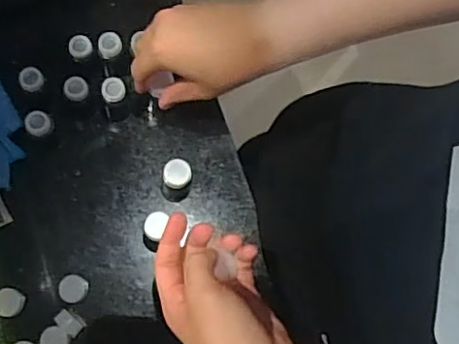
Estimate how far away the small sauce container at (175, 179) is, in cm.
55.5
